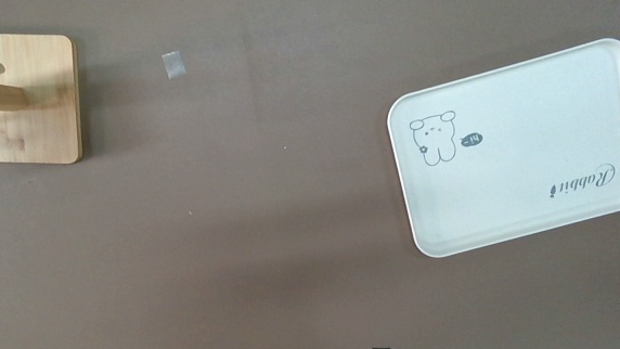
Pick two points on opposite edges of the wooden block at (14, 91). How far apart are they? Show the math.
Physical size ≈ 15.9 cm
Edge pixels: (14, 35), (14, 162)
Size in pixels = 162 - 35 = 127 px
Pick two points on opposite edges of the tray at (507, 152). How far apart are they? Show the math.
Physical size ≈ 22.0 cm
Edge pixels: (498, 69), (540, 230)
Size in pixels = √((540 - 498)² + (230 - 69)²) = 166 px
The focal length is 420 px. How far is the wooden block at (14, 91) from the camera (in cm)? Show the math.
Depth = focal length · physical size / size in pixels = 420 · 15.9 / 127 = 52.6 cm
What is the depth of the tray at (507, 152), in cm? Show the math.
Depth = focal length · physical size / size in pixels = 420 · 22.0 / 166 = 55.7 cm
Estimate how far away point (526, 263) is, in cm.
56.6
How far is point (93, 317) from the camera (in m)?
0.591
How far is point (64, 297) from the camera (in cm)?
58.7
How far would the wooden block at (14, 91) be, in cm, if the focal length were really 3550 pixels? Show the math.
Depth = focal length · physical size / size in pixels = 3550 · 15.9 / 127 = 444.4 cm
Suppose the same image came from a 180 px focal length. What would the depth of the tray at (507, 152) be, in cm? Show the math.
Depth = focal length · physical size / size in pixels = 180 · 22.0 / 166 = 23.9 cm
